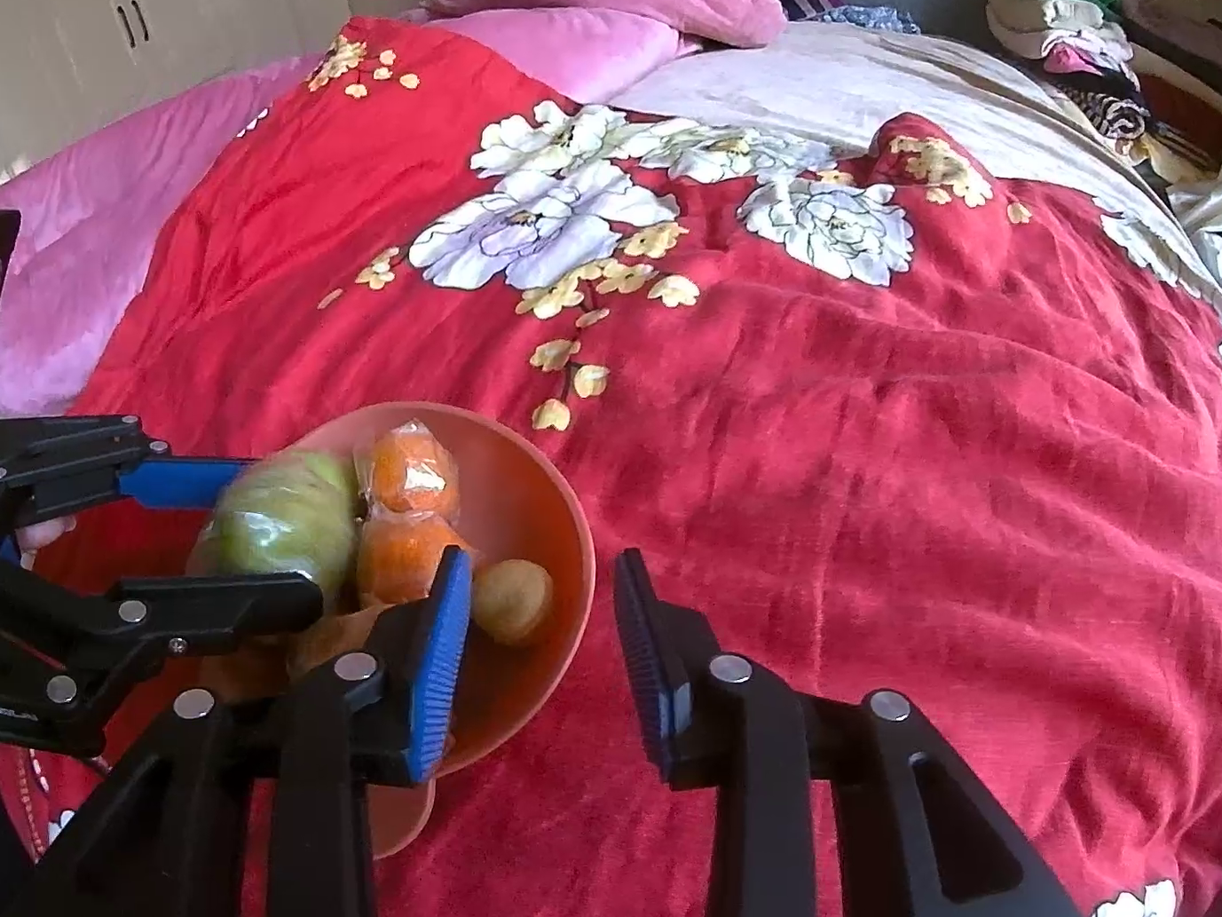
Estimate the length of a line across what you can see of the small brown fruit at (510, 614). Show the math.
Physical span ≈ 2.4 cm
Endpoints: (507, 645), (517, 559)
Span in the image = sqrt((517 - 507)^2 + (645 - 559)^2) = 87 px
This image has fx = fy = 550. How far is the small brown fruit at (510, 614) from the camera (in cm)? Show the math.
Distance from the camera = focal length * physical span / span in the image = 550 * 2.4 / 87 = 15.2 cm
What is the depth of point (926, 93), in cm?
49.6
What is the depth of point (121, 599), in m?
0.093
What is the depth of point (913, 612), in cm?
11.9
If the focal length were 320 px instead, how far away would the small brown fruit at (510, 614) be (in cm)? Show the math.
Distance from the camera = focal length * physical span / span in the image = 320 * 2.4 / 87 = 8.8 cm
